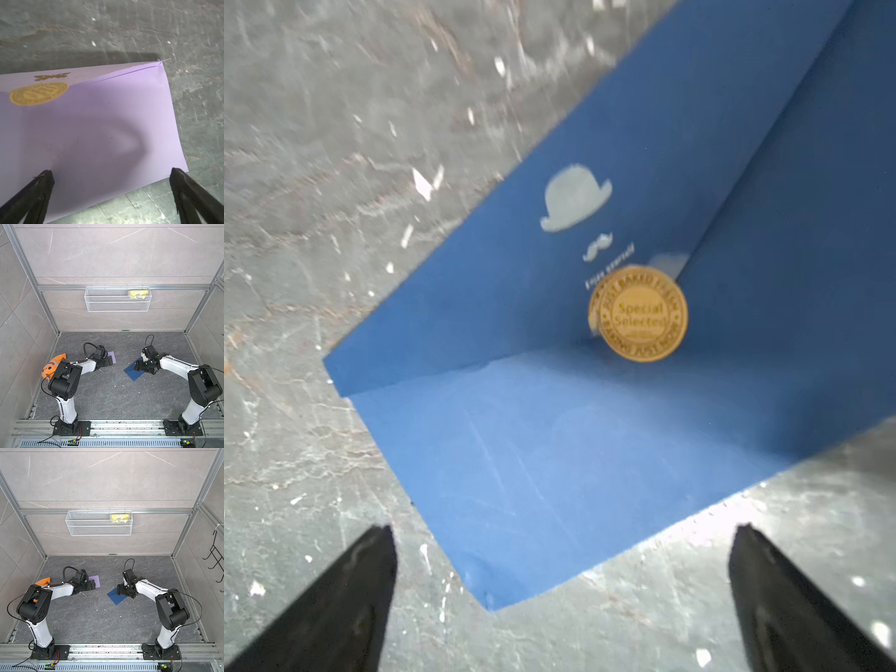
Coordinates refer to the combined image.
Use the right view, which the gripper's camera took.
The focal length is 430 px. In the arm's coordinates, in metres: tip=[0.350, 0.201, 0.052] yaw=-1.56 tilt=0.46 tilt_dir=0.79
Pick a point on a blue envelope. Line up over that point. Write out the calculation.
Blue envelope: at (838, 252)
Going straight down, the gripper lands at: (612, 464)
Error right in the picture ≈ 0.056 m
Error up in the picture ≈ 0.061 m
Picture right, in the arm's axes = (cos(yaw), sin(yaw)) = (cos(-1.56), sin(-1.56)) = (0.011, -1.000)
Picture up, in the arm's axes = (-sin(yaw), cos(yaw)) = (1.000, 0.011)
Move = error right × picture right + error up × picture up = 0.056 × (0.011, -1.000) + 0.061 × (1.000, 0.011) = (0.062, -0.055) m
New position = tip + move = (0.350, 0.201) + (0.062, -0.055) = (0.412, 0.146) m
Length of the move = √(0.062² + (-0.055)²) = 0.083 m
Lined up before the move (within 0.02 m)? 0.083 ≥ 0.02, so no
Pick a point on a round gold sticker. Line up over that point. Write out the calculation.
Round gold sticker: at (639, 312)
Going straight down, the gripper lands at: (612, 464)
Error right in the picture ≈ 0.007 m
Error up in the picture ≈ 0.045 m
Picture right, in the arm's axes = (cos(yaw), sin(yaw)) = (cos(-1.56), sin(-1.56)) = (0.011, -1.000)
Picture up, in the arm's axes = (-sin(yaw), cos(yaw)) = (1.000, 0.011)
Move = error right × picture right + error up × picture up = 0.007 × (0.011, -1.000) + 0.045 × (1.000, 0.011) = (0.045, -0.007) m
New position = tip + move = (0.350, 0.201) + (0.045, -0.007) = (0.395, 0.194) m
Length of the move = √(0.045² + (-0.007)²) = 0.046 m
Lined up before the move (within 0.02 m)? 0.046 ≥ 0.02, so no
